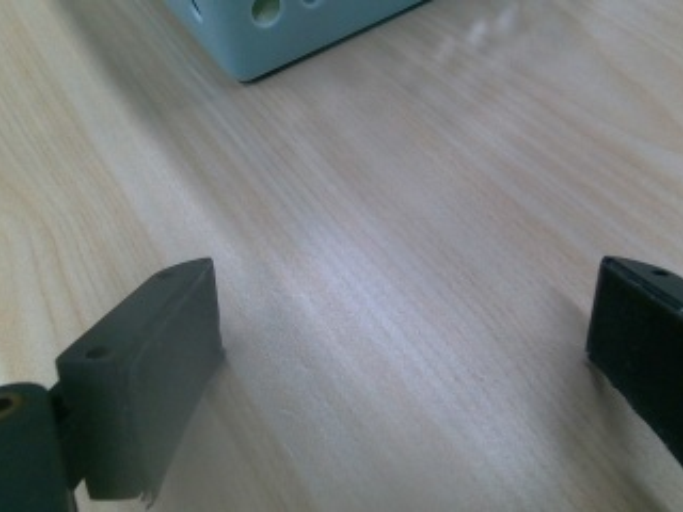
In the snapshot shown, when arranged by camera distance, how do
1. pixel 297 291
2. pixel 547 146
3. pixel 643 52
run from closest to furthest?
pixel 297 291 → pixel 547 146 → pixel 643 52

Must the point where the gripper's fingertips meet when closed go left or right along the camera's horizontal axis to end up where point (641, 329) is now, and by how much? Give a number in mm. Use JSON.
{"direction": "right", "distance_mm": 41}

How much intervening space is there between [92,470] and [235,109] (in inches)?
5.68

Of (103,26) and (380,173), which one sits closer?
(380,173)

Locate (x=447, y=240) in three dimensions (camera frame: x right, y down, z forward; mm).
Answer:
(34, -5, 148)

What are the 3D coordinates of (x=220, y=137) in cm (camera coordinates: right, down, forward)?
(-4.5, -4.5, 17.7)

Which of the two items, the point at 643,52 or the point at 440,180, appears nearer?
the point at 440,180

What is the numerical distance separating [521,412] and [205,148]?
5.46 inches

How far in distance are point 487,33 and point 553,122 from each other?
0.056 metres

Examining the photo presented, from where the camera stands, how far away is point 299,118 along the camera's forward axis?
179 millimetres

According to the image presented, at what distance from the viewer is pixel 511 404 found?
4.79 inches

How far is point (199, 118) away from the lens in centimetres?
18.3

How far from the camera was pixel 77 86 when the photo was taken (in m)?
0.197

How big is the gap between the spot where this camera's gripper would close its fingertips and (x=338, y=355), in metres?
0.033

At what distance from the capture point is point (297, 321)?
0.138 m

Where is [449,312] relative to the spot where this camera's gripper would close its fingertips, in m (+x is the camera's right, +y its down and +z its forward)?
(0.018, 0.010, 0.023)

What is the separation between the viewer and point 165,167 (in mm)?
172

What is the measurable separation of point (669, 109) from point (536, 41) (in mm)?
59

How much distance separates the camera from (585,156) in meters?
0.160

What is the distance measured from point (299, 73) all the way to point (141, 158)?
0.233 ft

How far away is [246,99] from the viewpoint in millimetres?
186

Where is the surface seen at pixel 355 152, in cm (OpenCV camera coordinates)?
(0.5, -3.8, 16.8)

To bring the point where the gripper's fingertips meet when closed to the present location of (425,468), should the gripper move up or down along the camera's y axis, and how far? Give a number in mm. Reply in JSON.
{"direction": "down", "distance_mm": 47}

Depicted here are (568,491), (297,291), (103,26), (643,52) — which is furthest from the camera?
(103,26)

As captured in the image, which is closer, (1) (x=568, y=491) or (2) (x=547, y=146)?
(1) (x=568, y=491)

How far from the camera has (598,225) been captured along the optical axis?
14.6 centimetres
